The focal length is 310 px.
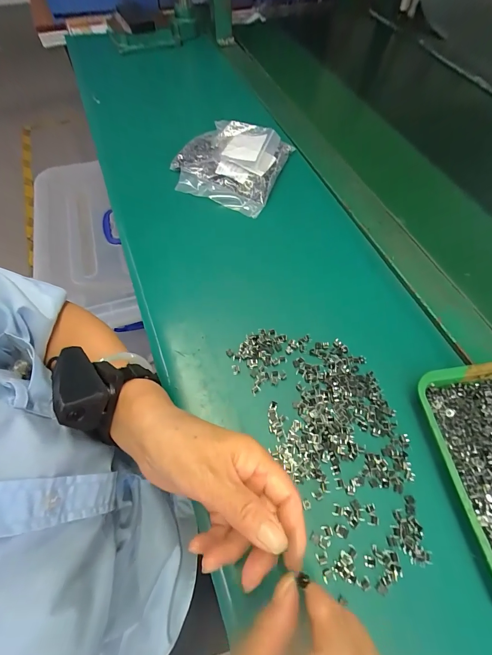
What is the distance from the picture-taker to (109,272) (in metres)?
0.804

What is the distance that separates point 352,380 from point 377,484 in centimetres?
9.2

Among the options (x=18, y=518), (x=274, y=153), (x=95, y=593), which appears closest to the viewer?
(x=18, y=518)

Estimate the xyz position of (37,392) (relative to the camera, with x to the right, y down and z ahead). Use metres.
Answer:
(-0.153, 0.047, 0.227)

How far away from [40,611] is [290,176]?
517 millimetres

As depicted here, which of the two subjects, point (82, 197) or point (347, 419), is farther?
point (82, 197)

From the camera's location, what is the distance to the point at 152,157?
0.925 meters

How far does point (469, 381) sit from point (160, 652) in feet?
1.497

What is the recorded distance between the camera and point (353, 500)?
25.7 cm

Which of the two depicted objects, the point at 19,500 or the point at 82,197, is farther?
the point at 82,197

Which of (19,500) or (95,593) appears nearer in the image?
(19,500)

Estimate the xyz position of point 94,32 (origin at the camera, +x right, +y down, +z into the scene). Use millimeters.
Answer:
(-340, -663, 693)

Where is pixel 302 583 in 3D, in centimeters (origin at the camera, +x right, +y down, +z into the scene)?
(3.3, 14.8, 17.9)

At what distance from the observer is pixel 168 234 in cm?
119.0

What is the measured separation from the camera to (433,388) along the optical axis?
0.296 m

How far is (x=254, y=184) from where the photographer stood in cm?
43.5

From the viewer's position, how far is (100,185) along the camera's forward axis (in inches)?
37.58

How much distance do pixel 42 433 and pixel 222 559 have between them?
149 millimetres

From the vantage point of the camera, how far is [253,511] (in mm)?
188

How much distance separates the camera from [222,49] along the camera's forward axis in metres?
0.680

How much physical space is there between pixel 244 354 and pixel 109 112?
35.73 inches

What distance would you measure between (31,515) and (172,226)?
110.2 cm

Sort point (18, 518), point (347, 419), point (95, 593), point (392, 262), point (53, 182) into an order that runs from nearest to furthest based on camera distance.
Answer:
point (18, 518) → point (95, 593) → point (347, 419) → point (392, 262) → point (53, 182)
